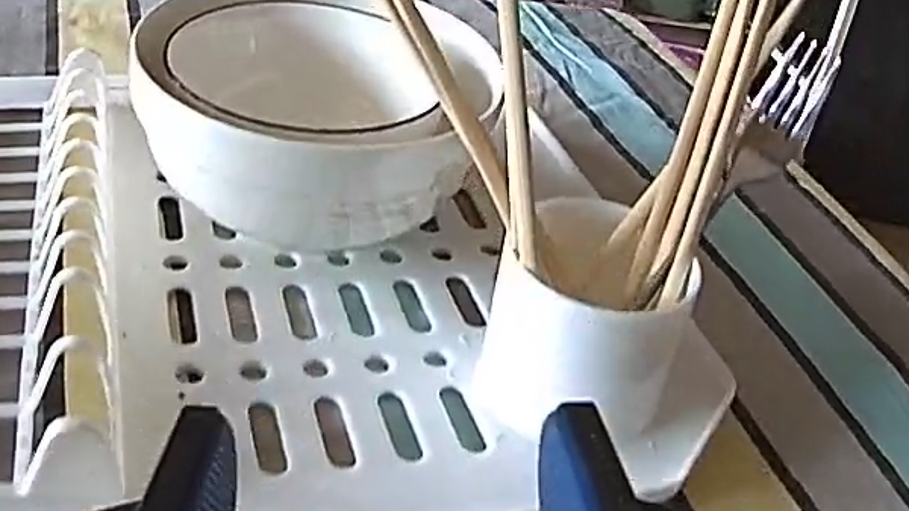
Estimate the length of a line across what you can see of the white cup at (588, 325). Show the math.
Physical size ≈ 6.4 cm
Edge pixels: (493, 299), (679, 350)
Size in the image = √((679 − 493)² + (350 − 299)²) = 193 px
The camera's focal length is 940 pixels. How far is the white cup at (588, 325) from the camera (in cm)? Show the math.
Depth = focal length × physical size ÷ size in the image = 940 × 6.4 ÷ 193 = 31.2 cm
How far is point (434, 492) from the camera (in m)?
0.281
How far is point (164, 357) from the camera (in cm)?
32.2
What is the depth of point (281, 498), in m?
0.272
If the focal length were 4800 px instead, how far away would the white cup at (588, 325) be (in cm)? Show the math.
Depth = focal length × physical size ÷ size in the image = 4800 × 6.4 ÷ 193 = 159.2 cm
